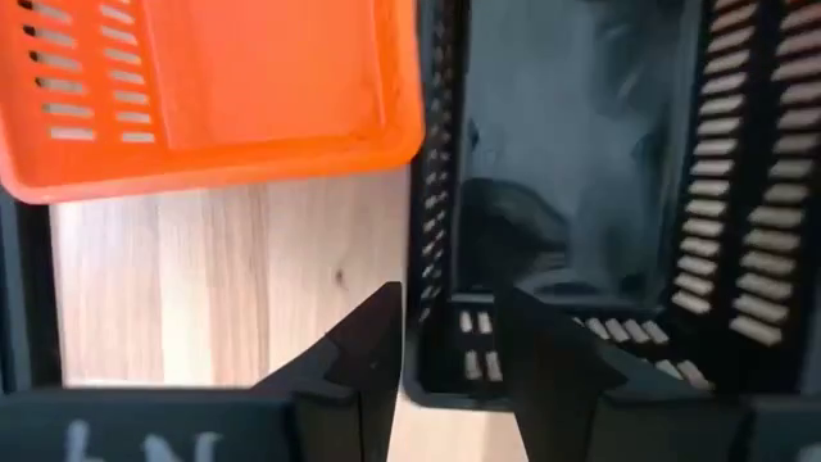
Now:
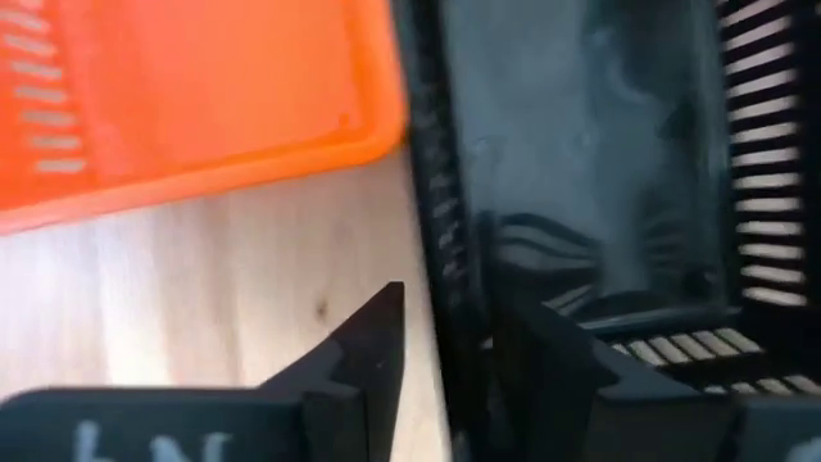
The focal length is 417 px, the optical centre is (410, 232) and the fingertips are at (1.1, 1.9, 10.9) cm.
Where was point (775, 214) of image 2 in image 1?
[705, 237]
